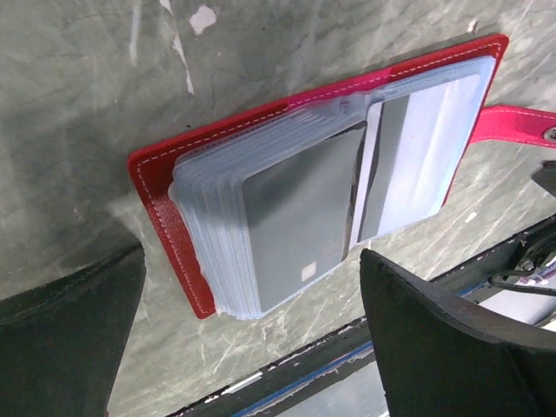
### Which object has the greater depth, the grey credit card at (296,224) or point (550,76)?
point (550,76)

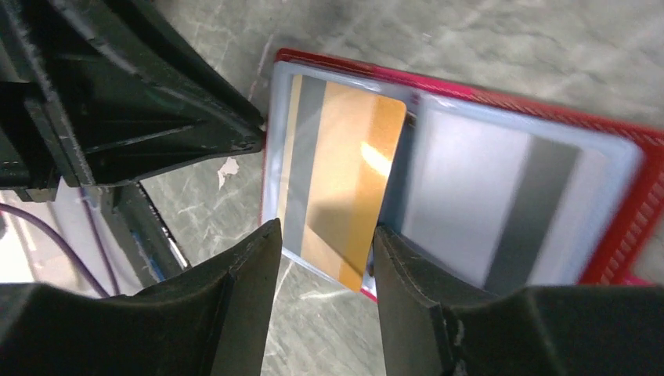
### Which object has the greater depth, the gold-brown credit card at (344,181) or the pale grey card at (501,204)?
the gold-brown credit card

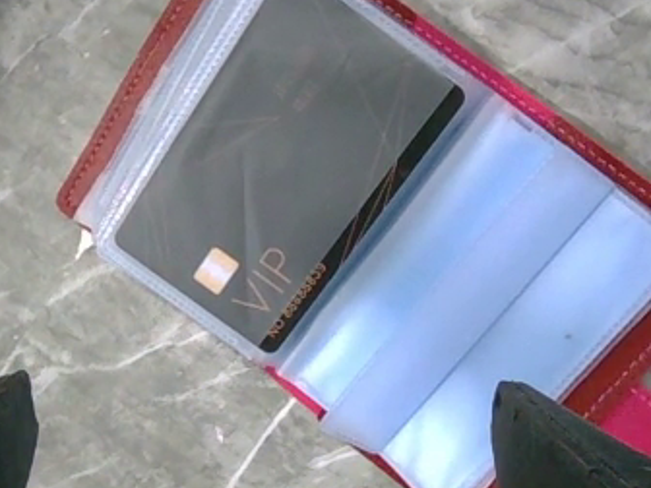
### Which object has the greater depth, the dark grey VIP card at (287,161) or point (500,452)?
the dark grey VIP card at (287,161)

